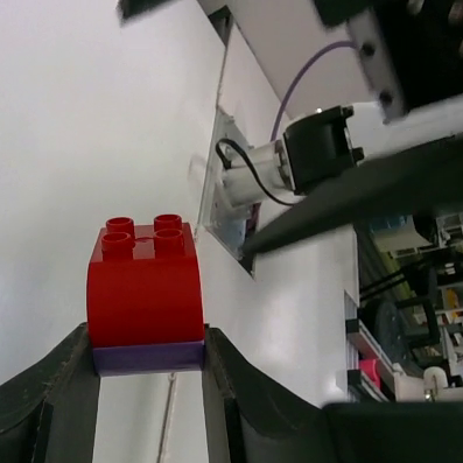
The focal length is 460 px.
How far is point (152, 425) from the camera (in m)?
0.397
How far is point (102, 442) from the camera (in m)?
0.348
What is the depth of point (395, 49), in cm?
17.2
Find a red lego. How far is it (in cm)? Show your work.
Pixel: (142, 271)
Endpoints: (88, 283), (198, 278)
Size in pixels = sqrt((198 - 88)**2 + (283 - 278)**2) = 110 px
True size ~ 3.1 cm
Depth = focal length * true size / size in pixels = 460 * 3.1 / 110 = 13.0 cm
